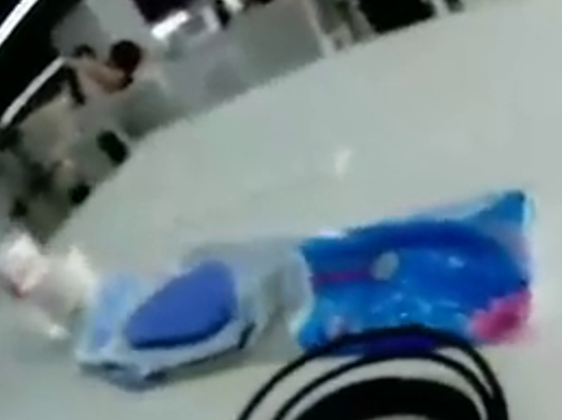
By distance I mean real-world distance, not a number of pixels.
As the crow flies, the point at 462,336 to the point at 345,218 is 163 millimetres.
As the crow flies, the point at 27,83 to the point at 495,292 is 5248 millimetres.
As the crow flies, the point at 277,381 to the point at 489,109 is 309 millimetres.
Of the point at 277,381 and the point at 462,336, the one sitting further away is the point at 277,381.
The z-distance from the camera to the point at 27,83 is 4357 millimetres.
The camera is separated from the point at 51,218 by 4566 millimetres.
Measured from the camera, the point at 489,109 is 390 millimetres away.
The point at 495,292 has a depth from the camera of 200 millimetres.
